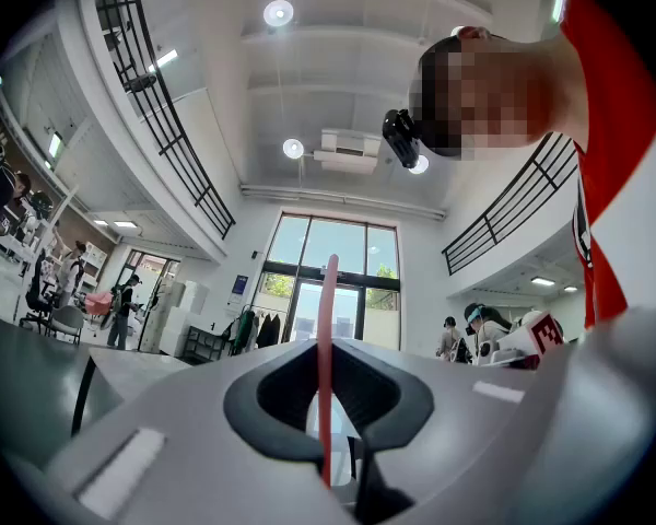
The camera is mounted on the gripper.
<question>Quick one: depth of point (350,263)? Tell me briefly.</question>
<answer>454 cm from the camera.</answer>
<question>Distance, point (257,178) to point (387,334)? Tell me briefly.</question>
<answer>Straight line: 634 cm.</answer>
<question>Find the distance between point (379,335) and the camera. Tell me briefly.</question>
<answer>Roughly 372 cm.</answer>
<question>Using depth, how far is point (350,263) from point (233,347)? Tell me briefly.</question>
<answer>Approximately 350 cm.</answer>
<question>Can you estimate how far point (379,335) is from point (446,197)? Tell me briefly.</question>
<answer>Around 470 cm, point to point.</answer>
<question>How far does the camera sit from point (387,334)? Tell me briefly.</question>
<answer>Approximately 373 cm.</answer>
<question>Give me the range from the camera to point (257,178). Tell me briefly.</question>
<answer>Depth: 521 cm.</answer>
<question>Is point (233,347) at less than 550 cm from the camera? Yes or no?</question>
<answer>yes</answer>
